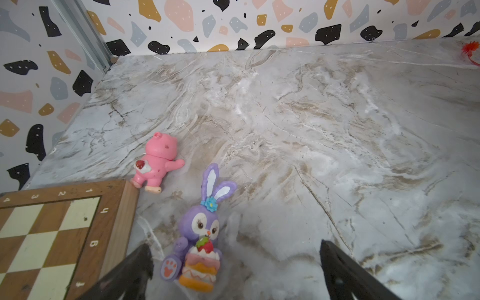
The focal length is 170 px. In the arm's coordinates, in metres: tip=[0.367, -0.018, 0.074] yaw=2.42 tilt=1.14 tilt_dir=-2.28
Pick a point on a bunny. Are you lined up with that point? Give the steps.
Bunny: at (200, 228)
Spot straight below the gripper: (240, 268)
Error right in the picture ≈ -0.033 m
Error up in the picture ≈ 0.025 m
Picture right, in the arm's axes = (cos(yaw), sin(yaw)) = (cos(2.42), sin(2.42)) = (-0.751, 0.661)
Picture up, in the arm's axes = (-sin(yaw), cos(yaw)) = (-0.661, -0.751)
Move = error right · picture right + error up · picture up = -0.033 · (-0.751, 0.661) + 0.025 · (-0.661, -0.751) = (0.008, -0.041) m
Target = tip + move = (0.367, -0.018) + (0.008, -0.041) = (0.375, -0.059) m
Length of the move = √(0.008² + (-0.041)²) = 0.042 m
Lined up (within 0.02 m)? 0.042 ≥ 0.02, so no
